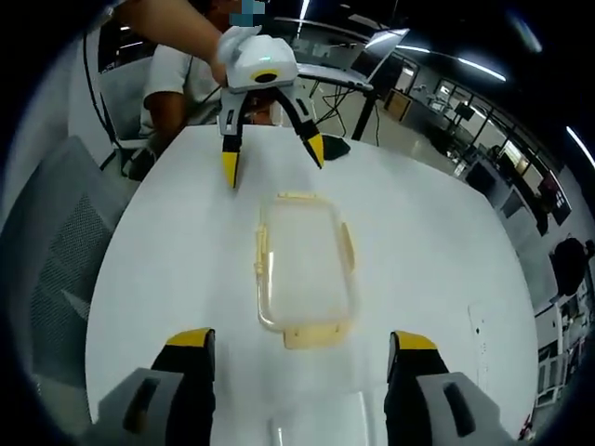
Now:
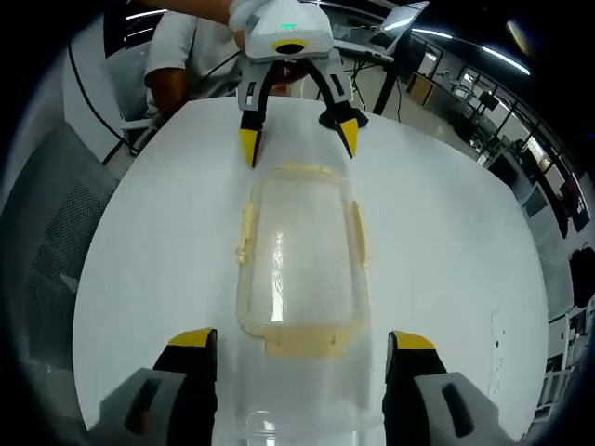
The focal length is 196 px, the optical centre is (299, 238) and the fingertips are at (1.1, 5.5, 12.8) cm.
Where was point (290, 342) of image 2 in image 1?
[303, 333]
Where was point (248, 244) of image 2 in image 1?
[264, 258]
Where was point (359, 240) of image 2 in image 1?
[349, 252]
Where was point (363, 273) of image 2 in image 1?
[354, 277]
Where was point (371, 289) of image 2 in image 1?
[361, 289]
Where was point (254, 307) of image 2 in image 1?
[270, 306]
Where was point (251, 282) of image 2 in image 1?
[267, 287]
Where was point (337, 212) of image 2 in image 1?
[329, 231]
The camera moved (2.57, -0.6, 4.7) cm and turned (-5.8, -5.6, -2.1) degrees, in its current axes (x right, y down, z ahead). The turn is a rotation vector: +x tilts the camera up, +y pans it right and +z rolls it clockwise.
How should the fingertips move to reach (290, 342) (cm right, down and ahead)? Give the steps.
In image 1: (303, 333)
Lens distortion: small
Without the rotation = (303, 333) rotated by (5.8, 5.6, 2.1) degrees = (319, 310)
Parallax in y = 310 - 342 = -32 px
Pixels from centre = 310 - 238 = 72 px
Depth = (focal length · move down - pixels from centre · move ahead) / parallax = (196 · (-0.6) - 72 · 4.7) / (-32) = (-117.6 - 338.4) / (-32) = -456 / (-32) = 14.2 cm
Right of the camera ≈ -0.7 cm
Down from the camera ≈ 8.4 cm
Offset = (right, down, depth) - fingertips = (-0.7, 8.4, 14.2) - (1.1, 5.5, 12.8) = (-1.8, 2.9, 1.4) cm
Would closing now pinch that exact spot? no
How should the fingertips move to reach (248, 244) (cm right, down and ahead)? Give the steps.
In image 1: (264, 258)
Lens distortion: small
Without the rotation = (264, 258) rotated by (5.8, 5.6, 2.1) degrees = (283, 237)
Parallax in x = 283 - 248 = 35 px
Pixels from centre = 283 - 299 = -16 px
Depth = (focal length · move right - pixels from centre · move ahead) / parallax = (196 · 2.57 - (-16) · 4.7) / 35 = (503.72 - (-75.2)) / 35 = 578.92 / 35 = 16.5 cm
Right of the camera = (x - centre x) · depth / focal length = (248 - 299) · 16.5 / 196 = -4.3 cm
Down from the camera = (y - centre y) · depth / focal length = (244 - 238) · 16.5 / 196 = 0.5 cm
Offset = (right, down, depth) - fingertips = (-4.3, 0.5, 16.5) - (1.1, 5.5, 12.8) = (-5.4, -5.0, 3.7) cm
Would closing now pinch that exact spot? no
